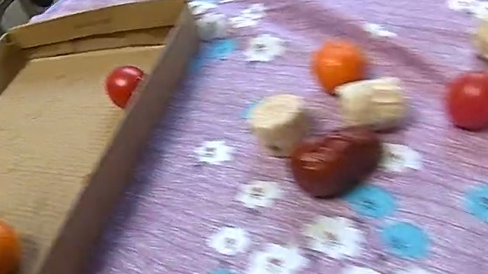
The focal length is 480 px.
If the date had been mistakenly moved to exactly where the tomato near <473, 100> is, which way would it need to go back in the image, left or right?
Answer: Left
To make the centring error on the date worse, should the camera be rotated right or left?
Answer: Left
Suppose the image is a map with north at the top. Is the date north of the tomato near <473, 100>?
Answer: No
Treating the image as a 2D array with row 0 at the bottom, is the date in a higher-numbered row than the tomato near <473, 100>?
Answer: No
